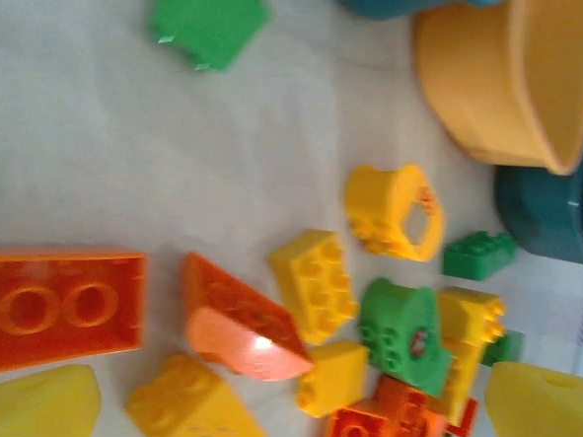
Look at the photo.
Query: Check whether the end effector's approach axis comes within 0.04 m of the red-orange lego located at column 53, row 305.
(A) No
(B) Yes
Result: (A) No
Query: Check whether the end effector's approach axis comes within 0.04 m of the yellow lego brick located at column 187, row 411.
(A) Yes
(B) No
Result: (B) No
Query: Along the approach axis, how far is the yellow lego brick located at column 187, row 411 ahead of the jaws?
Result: 2.6 cm
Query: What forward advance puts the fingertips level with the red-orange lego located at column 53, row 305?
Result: 2.2 cm
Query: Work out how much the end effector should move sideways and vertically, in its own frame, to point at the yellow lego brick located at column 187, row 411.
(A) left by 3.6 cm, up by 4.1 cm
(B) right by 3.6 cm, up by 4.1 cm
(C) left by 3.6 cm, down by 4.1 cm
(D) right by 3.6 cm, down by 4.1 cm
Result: (C) left by 3.6 cm, down by 4.1 cm
